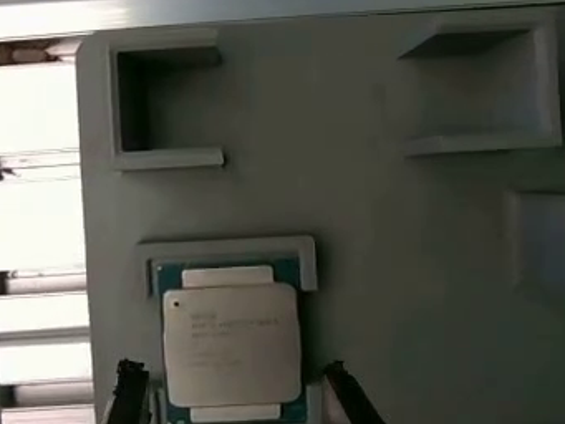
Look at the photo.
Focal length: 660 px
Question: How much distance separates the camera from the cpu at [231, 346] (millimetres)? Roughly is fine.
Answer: 208

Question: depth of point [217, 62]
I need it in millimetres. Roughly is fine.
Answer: 212

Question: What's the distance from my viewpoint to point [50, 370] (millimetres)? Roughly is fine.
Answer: 224

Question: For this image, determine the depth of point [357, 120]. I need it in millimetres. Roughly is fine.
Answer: 222

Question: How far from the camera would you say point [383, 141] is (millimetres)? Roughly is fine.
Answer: 223

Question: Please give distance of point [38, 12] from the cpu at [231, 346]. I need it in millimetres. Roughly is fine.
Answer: 130

